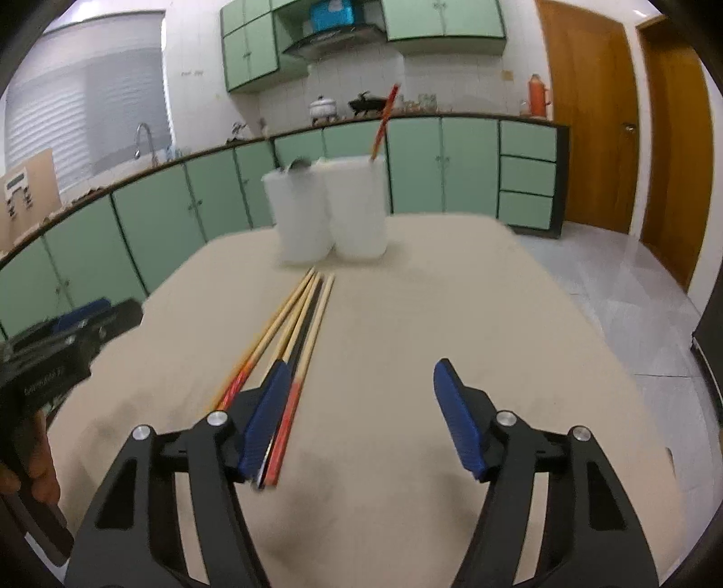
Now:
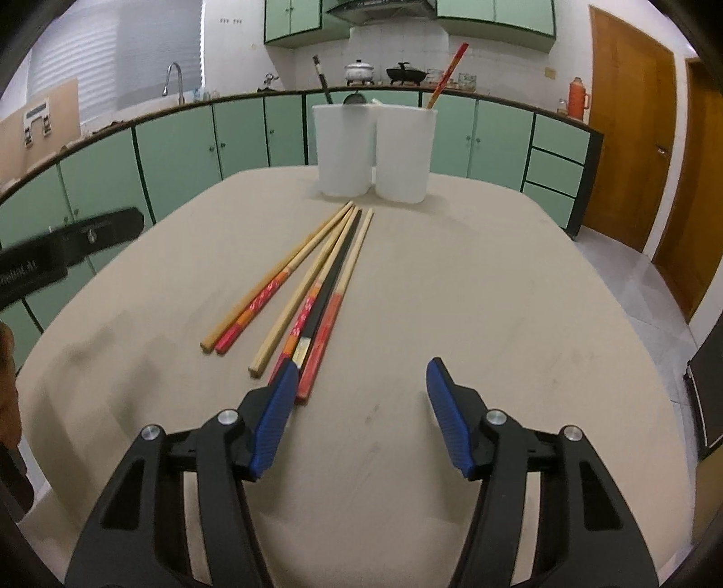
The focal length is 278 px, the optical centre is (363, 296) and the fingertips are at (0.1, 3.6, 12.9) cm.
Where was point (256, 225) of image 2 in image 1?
[227, 306]
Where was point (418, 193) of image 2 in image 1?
[378, 247]
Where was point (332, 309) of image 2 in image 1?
[292, 398]
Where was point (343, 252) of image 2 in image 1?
[303, 331]
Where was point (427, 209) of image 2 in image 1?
[389, 261]
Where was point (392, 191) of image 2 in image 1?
[352, 249]
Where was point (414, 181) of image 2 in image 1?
[370, 238]
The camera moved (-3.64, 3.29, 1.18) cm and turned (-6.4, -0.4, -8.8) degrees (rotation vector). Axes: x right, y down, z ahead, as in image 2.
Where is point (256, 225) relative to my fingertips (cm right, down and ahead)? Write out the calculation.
Same point in image 1: (227, 306)
Lens distortion: too large to triangulate
Estimated depth ≈ 28.2 cm
Right of the camera ≈ -11.6 cm
Down from the camera ≈ -7.8 cm
From the fingertips = (right, down, depth) - fingertips = (-11.6, -7.8, 28.2) - (0.1, 3.6, 12.9) = (-11.7, -11.4, 15.3) cm
Would the fingertips close on that exact spot? no
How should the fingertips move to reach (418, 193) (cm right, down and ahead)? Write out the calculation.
Same point in image 1: (378, 247)
Lens distortion: too large to triangulate
Estimated depth ≈ 32.9 cm
Right of the camera ≈ 7.0 cm
Down from the camera ≈ -12.9 cm
From the fingertips = (right, down, depth) - fingertips = (7.0, -12.9, 32.9) - (0.1, 3.6, 12.9) = (6.9, -16.5, 20.0) cm
Would the fingertips close on that exact spot? no
